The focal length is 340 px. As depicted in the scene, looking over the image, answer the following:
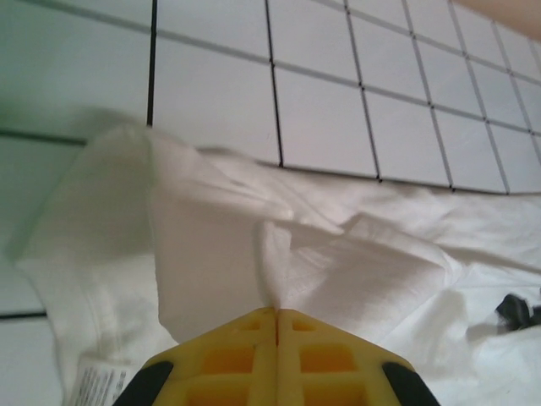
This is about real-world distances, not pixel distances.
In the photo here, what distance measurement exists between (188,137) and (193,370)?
0.196 metres

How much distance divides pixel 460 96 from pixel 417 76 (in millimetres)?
72

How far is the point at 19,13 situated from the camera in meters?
0.213

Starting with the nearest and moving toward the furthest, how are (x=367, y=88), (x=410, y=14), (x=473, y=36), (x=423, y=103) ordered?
(x=367, y=88) < (x=423, y=103) < (x=410, y=14) < (x=473, y=36)

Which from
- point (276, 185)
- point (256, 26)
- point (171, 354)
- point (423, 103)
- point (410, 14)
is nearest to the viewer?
point (171, 354)

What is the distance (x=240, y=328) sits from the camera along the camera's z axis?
0.079 meters

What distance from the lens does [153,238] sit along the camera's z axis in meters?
0.196

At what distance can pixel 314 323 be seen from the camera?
0.081 m

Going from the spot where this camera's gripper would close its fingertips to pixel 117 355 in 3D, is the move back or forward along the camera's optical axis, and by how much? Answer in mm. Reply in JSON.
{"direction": "forward", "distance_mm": 84}

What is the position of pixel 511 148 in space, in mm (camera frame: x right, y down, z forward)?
(310, -72, 423)

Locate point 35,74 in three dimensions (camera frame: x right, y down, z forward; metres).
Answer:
(-0.145, -0.081, 0.205)

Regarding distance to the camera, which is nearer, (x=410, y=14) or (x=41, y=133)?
(x=41, y=133)

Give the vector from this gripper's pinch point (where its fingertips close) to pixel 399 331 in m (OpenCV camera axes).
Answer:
(0.100, 0.064, 0.165)

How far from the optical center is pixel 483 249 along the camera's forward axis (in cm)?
33.6

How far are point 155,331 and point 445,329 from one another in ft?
0.764

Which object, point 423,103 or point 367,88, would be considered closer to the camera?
point 367,88

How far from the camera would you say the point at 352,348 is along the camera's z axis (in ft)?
0.228

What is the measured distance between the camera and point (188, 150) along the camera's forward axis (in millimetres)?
218

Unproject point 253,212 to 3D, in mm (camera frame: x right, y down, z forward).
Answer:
(-11, 5, 234)

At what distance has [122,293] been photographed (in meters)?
0.189

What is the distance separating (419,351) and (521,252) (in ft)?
0.643

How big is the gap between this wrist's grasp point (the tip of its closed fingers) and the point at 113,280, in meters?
0.131

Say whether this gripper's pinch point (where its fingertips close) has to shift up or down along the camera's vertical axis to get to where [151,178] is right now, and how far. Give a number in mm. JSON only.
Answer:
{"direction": "up", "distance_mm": 51}

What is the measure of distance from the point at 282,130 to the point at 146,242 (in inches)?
5.49

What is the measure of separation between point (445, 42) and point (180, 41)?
0.358 m

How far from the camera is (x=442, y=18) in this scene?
451mm

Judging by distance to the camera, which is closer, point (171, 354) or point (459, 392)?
point (171, 354)
